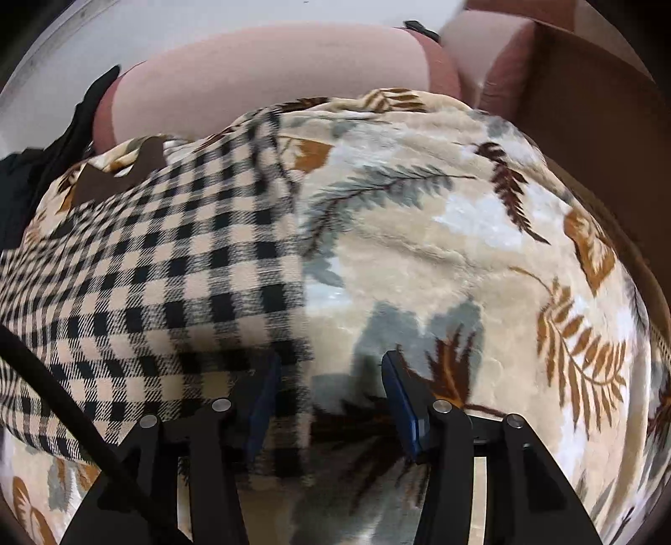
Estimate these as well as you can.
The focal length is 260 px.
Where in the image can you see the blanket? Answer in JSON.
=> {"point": [482, 273]}
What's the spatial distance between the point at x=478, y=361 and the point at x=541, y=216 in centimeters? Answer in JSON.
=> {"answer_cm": 22.7}
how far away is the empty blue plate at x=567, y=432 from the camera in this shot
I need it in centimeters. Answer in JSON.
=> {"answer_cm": null}
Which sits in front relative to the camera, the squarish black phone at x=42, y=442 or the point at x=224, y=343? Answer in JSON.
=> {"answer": null}
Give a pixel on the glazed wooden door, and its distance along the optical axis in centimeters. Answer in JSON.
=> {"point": null, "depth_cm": null}
